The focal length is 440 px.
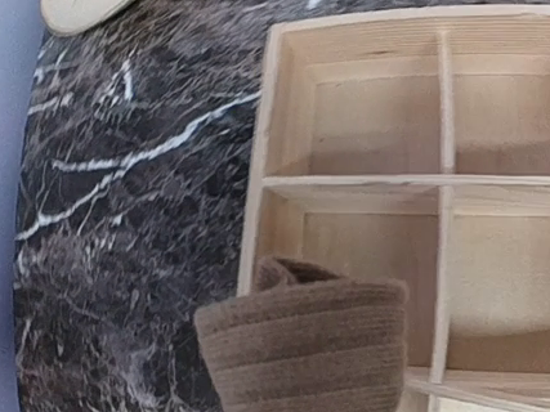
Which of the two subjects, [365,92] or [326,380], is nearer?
[326,380]

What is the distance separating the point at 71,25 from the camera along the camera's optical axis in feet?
1.093

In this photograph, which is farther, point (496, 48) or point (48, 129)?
point (48, 129)

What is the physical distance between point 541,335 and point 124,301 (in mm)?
238

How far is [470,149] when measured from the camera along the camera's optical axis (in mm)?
198

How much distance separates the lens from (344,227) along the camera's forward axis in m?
0.217

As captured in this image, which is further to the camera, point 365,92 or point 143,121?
point 143,121

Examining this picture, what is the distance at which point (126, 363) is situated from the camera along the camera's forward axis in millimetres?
256

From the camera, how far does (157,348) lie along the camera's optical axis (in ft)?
0.816

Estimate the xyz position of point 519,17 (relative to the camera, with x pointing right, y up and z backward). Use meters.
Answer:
(0.101, 0.081, -0.155)

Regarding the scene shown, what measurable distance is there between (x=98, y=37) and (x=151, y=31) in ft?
0.211

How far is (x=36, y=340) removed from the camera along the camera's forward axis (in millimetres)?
297

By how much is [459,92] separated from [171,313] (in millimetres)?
200

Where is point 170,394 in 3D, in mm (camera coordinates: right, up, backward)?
(-63, -109, -238)

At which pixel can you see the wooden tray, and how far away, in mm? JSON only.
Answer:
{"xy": [454, 18], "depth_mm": 166}

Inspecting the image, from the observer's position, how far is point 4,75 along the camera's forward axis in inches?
15.59

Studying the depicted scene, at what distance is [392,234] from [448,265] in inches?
2.37

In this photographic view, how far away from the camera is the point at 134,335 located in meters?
0.258

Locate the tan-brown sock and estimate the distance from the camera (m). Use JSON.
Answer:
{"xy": [305, 381], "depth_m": 0.072}
